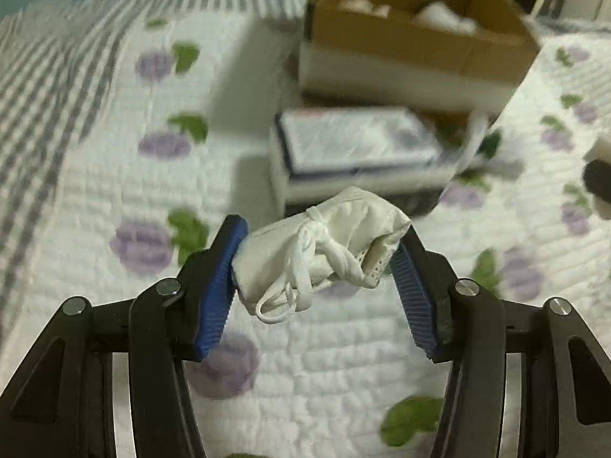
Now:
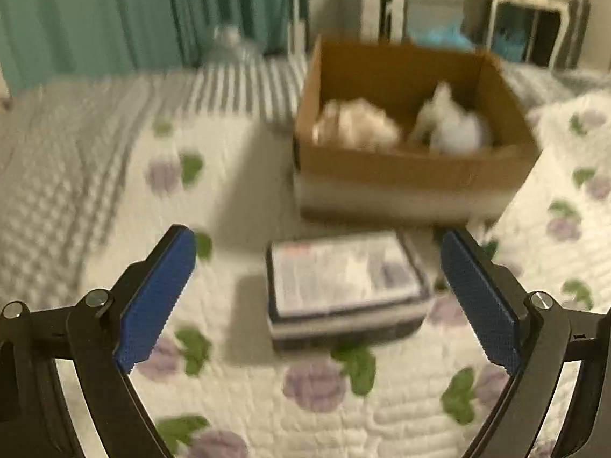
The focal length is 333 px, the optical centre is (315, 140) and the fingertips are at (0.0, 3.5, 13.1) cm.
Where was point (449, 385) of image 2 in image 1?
[474, 266]
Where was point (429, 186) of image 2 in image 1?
[437, 69]
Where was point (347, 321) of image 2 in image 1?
[368, 180]
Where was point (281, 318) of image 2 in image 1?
[297, 174]
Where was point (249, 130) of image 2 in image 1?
[245, 24]
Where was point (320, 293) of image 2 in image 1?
[338, 152]
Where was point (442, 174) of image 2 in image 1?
[451, 53]
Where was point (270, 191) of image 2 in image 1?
[269, 78]
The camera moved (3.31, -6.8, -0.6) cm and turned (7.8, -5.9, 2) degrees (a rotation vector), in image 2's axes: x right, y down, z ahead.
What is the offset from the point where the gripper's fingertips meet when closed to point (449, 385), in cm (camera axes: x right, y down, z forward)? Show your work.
In image 1: (474, 266)
Lens distortion: too large to triangulate
Depth ≈ 17.3 cm
Right of the camera ≈ 9.5 cm
Down from the camera ≈ 17.4 cm
Offset = (right, down, depth) - fingertips = (9.5, 17.4, 17.3) - (0.0, 3.5, 13.1) = (9.5, 13.9, 4.2) cm
Between the fingers? no
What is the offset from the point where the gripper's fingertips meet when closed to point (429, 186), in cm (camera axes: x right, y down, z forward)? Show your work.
In image 1: (437, 69)
Lens distortion: too large to triangulate
Depth ≈ 25.2 cm
Right of the camera ≈ 9.1 cm
Down from the camera ≈ 3.7 cm
Offset = (right, down, depth) - fingertips = (9.1, 3.7, 25.2) - (0.0, 3.5, 13.1) = (9.1, 0.2, 12.1) cm
Between the fingers? no
